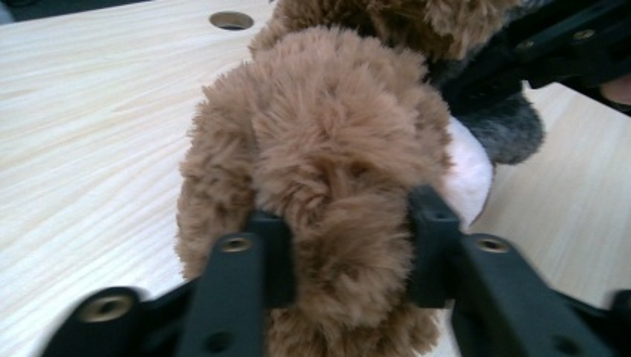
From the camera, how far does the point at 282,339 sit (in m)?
0.087

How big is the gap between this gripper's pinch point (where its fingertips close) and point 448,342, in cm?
11.3

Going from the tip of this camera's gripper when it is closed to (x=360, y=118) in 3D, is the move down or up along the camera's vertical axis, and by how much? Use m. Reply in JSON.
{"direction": "up", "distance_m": 0.023}

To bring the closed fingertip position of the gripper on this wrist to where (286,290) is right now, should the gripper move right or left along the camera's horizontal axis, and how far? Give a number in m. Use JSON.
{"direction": "left", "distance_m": 0.018}

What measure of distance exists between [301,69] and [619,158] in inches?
14.44

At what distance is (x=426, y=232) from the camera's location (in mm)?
73

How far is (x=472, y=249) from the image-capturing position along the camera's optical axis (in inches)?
2.63

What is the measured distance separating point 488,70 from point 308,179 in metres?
0.115

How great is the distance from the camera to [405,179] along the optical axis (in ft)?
0.274

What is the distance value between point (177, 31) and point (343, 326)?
0.349 metres

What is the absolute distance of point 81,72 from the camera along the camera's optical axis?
0.874 ft

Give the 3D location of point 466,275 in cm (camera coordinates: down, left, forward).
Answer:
(2.0, -3.0, 6.4)

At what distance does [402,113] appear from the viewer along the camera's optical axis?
89 mm

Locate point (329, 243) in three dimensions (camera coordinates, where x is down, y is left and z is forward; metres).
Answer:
(0.016, -0.004, 0.078)

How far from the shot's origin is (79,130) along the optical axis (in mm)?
224

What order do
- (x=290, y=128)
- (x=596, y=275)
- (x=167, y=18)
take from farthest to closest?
(x=167, y=18), (x=596, y=275), (x=290, y=128)

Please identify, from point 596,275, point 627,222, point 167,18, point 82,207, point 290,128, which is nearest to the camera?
point 290,128

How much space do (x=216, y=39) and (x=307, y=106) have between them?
0.295 metres

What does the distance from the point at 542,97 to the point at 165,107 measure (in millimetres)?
393

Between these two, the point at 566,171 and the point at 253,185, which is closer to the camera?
the point at 253,185

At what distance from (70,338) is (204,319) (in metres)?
0.020

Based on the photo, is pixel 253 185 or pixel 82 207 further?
pixel 82 207

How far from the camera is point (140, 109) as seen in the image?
24.7 cm

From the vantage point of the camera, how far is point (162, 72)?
0.930ft

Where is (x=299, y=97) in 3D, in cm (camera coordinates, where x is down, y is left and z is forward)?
(-2.2, 0.4, 8.8)

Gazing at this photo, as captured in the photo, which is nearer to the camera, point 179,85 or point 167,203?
point 167,203

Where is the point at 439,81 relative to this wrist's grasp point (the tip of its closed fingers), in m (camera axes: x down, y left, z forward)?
(-0.053, -0.050, 0.042)
